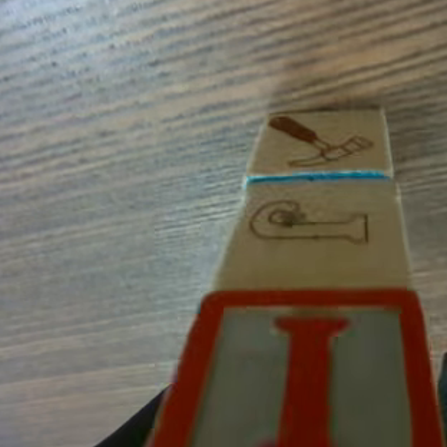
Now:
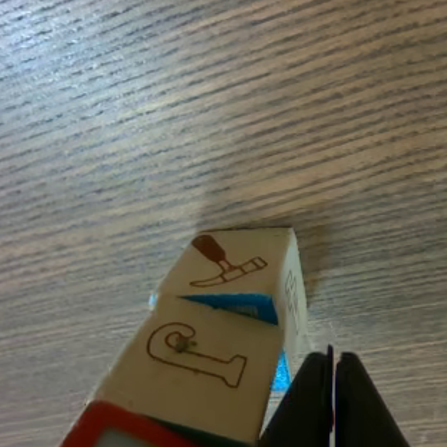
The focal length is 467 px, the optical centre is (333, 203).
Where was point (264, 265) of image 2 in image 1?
[369, 145]
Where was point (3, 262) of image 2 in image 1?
[35, 152]
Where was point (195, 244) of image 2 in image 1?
[274, 125]
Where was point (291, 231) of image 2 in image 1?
[382, 112]
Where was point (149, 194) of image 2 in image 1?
[216, 67]
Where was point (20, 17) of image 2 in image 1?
out of view
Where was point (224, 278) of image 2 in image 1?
[326, 158]
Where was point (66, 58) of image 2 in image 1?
out of view
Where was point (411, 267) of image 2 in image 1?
out of view
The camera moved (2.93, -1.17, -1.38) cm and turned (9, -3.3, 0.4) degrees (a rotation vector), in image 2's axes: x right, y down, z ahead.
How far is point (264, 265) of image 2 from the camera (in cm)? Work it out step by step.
Match in image 1: (369, 145)
Lens distortion: small
Corrected for the turn = (369, 145) rotated by (-9, 3.3, -0.4) degrees = (396, 218)
Disparity in x = 396 - 264 = 132 px
Pixels from centre = 396 - 333 = 63 px
Depth = (focal length × move right - pixels from centre × move ahead) / disparity = (467 × 2.93 - 63 × (-1.38)) / 132 = (1368.31 - (-86.94)) / 132 = 1455.25 / 132 = 11.0 cm
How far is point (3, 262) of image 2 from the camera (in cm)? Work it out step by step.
Match in image 1: (35, 152)
Lens distortion: too large to triangulate
Depth ≈ 14.2 cm
